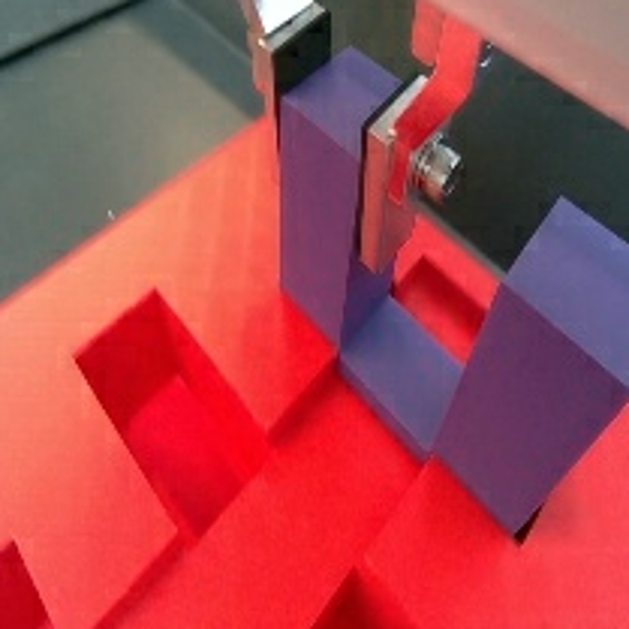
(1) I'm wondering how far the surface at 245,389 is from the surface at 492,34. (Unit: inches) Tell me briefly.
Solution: Roughly 4.4 in in a straight line.
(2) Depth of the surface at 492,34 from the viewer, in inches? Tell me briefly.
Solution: Around 2.8 in.
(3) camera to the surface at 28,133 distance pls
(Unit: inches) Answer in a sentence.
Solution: It's roughly 11.6 in from the lens.
